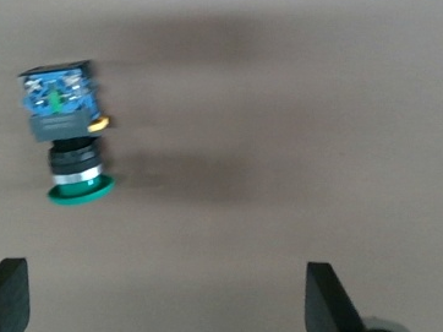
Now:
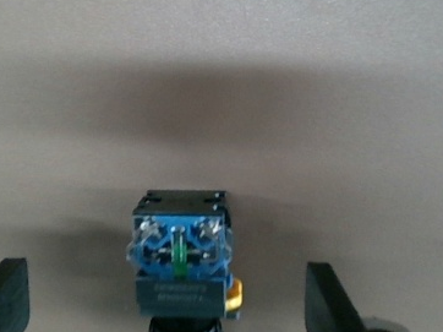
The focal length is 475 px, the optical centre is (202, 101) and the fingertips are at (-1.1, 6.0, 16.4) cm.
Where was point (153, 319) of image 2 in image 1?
[51, 147]
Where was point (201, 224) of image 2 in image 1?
[65, 76]
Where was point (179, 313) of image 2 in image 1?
[60, 136]
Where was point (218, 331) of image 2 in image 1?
[93, 147]
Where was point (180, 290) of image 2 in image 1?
[58, 121]
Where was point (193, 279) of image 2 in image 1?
[65, 113]
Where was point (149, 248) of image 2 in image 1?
[34, 97]
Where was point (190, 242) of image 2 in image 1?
[59, 89]
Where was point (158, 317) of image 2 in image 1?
[51, 143]
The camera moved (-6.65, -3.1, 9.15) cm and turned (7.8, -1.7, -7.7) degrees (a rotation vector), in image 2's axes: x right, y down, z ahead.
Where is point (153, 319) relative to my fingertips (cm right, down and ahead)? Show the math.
In image 1: (51, 147)
Lens distortion: small
With the camera's turn undone = (51, 147) rotated by (-7.8, 1.7, 7.7) degrees = (54, 192)
Parallax in y = 192 - 319 = -127 px
Pixels from centre = 192 - 101 = 91 px
Depth = (focal length * move down - pixels from centre * move ahead) / parallax = (475 * (-3.1) - 91 * 9.15) / (-127) = (-1472.5 - 832.65) / (-127) = -2305.15 / (-127) = 18.2 cm
Right of the camera = (x - centre x) * depth / focal length = (153 - 202) * 18.2 / 475 = -1.9 cm
Down from the camera = (y - centre y) * depth / focal length = (319 - 101) * 18.2 / 475 = 8.4 cm
From the fingertips = (right, down, depth) - fingertips = (-1.9, 8.4, 18.2) - (-1.1, 6.0, 16.4) = (-0.8, 2.4, 1.8) cm
Between the fingers? no
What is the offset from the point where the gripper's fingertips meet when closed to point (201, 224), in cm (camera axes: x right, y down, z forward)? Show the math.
In image 1: (65, 76)
Lens distortion: small
With the camera's turn undone = (65, 76) rotated by (-7.8, 1.7, 7.7) degrees = (80, 123)
Parallax in x = 80 - 201 = -121 px
Pixels from centre = 80 - 202 = -122 px
Depth = (focal length * move right - pixels from centre * move ahead) / parallax = (475 * (-6.65) - (-122) * 9.15) / (-121) = (-3158.75 - (-1116.3)) / (-121) = -2042.45 / (-121) = 16.9 cm
Right of the camera = (x - centre x) * depth / focal length = (201 - 202) * 16.9 / 475 = 0.0 cm
Down from the camera = (y - centre y) * depth / focal length = (224 - 101) * 16.9 / 475 = 4.4 cm
From the fingertips = (right, down, depth) - fingertips = (0.0, 4.4, 16.9) - (-1.1, 6.0, 16.4) = (1.1, -1.6, 0.5) cm
Between the fingers? maybe
